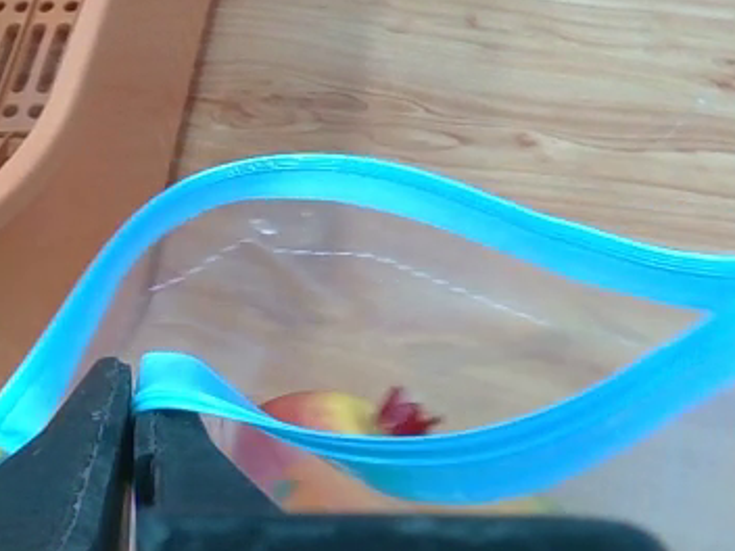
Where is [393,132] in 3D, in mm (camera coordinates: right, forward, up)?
(11, 466, 72)

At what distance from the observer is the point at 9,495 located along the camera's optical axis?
86 millimetres

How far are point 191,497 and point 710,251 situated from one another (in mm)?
376

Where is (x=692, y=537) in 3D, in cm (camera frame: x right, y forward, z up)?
(11.7, 36.4, -9.7)

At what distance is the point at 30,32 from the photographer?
490 millimetres

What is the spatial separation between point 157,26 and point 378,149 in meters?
0.138

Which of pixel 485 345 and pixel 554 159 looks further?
pixel 554 159

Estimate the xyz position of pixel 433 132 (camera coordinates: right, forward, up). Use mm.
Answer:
(30, 465, 72)

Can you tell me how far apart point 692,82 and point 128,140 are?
280 mm

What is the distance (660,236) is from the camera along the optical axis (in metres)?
0.430

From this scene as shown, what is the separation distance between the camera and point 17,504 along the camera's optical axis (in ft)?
0.275

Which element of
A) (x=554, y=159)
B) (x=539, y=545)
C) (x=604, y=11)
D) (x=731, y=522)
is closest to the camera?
(x=539, y=545)

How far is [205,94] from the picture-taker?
0.483 m

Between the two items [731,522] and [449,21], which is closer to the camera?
[731,522]

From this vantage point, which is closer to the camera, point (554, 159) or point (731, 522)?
point (731, 522)

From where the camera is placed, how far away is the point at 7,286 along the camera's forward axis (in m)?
0.288

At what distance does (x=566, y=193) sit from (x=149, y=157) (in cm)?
19.5

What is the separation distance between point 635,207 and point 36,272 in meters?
0.274

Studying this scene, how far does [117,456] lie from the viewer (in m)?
0.107

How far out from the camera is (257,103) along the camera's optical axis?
47.9 centimetres

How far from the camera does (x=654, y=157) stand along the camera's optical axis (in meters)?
0.453

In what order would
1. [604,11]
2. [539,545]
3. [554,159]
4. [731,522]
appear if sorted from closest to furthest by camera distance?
[539,545] → [731,522] → [554,159] → [604,11]

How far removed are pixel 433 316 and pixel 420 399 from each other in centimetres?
3.9
